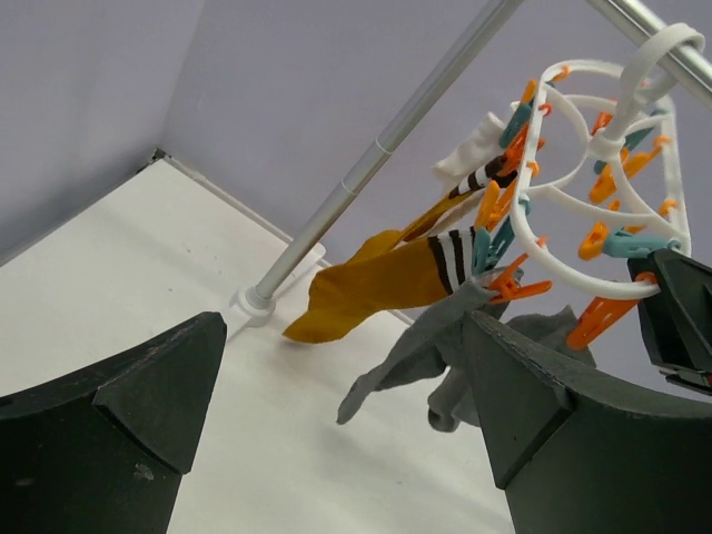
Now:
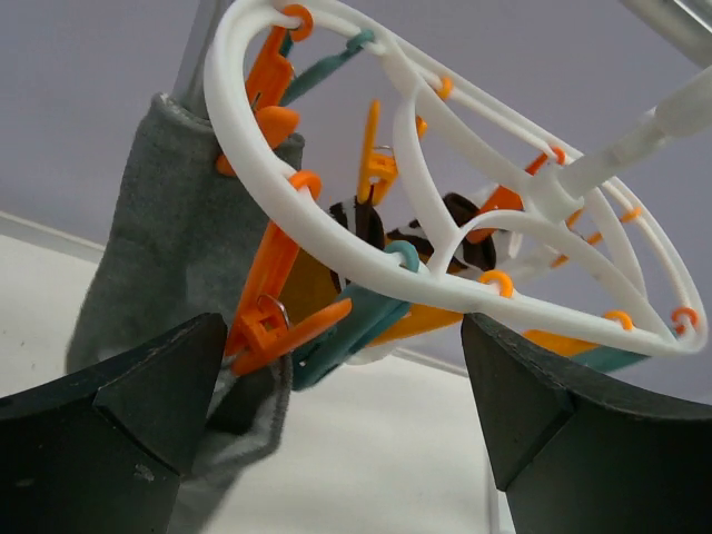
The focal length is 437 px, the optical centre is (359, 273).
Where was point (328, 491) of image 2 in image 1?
[404, 432]
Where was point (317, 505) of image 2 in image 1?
[395, 438]
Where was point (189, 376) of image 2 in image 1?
on the gripper
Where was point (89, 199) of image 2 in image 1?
[276, 183]
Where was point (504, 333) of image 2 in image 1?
on the gripper
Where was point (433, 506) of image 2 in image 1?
[483, 479]
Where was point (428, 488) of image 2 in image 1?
[481, 465]
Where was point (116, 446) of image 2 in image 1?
on the gripper
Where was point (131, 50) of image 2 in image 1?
[350, 87]
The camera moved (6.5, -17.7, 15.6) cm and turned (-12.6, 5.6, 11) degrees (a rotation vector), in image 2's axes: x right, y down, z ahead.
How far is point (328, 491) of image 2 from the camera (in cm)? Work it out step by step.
Match in image 1: (404, 432)
Lens distortion: small
With the camera's turn undone = (404, 432) rotated by (12.6, -5.6, -11) degrees = (379, 323)
Shift in y = 323 - 491 = -168 px
Pixels from centre = 323 - 273 = 50 px
Depth = (focal length * move down - pixels from centre * move ahead) / shift = (437 * (-17.7) - 50 * 15.6) / (-168) = (-7734.9 - 780) / (-168) = -8514.9 / (-168) = 50.7 cm
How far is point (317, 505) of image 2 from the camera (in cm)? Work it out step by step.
Match in image 1: (395, 438)
Lens distortion: small
With the camera's turn undone = (395, 438) rotated by (12.6, -5.6, -11) degrees = (372, 330)
Shift in y = 330 - 505 = -175 px
Pixels from centre = 330 - 273 = 57 px
Depth = (focal length * move down - pixels from centre * move ahead) / shift = (437 * (-17.7) - 57 * 15.6) / (-175) = (-7734.9 - 889.2) / (-175) = -8624.1 / (-175) = 49.3 cm
